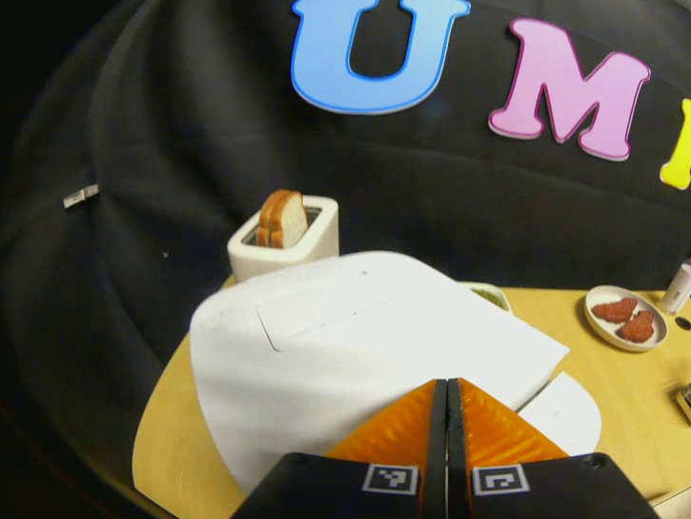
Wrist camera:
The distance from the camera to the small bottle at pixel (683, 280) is 0.350 m.
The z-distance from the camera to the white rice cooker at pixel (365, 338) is 0.190 m.
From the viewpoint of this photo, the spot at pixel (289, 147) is 0.558 m away.
